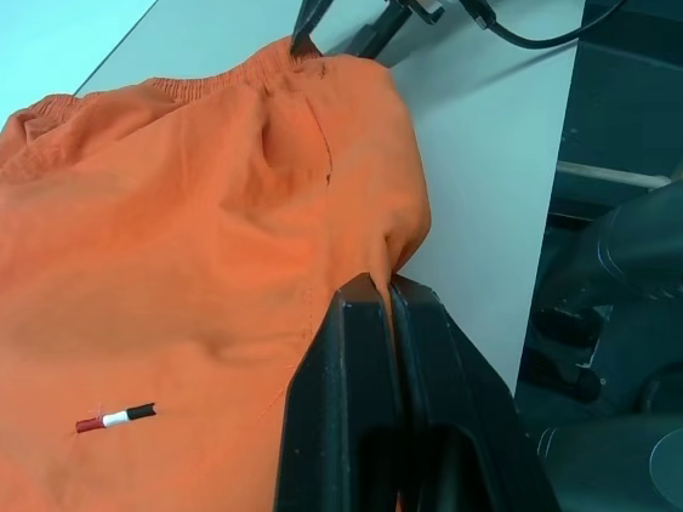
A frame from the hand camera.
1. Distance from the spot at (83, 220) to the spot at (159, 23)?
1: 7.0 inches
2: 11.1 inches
2
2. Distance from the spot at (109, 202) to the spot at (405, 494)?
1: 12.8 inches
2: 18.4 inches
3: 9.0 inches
3
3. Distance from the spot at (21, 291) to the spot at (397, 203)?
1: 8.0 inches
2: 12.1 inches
1
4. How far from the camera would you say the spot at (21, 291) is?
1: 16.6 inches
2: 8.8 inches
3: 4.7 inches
2
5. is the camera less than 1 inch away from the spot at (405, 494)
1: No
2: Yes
1
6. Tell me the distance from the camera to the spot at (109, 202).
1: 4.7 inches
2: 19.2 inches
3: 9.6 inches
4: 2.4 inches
3
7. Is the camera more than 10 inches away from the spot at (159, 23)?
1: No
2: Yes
2
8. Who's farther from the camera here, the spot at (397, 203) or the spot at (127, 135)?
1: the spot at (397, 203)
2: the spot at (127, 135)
2
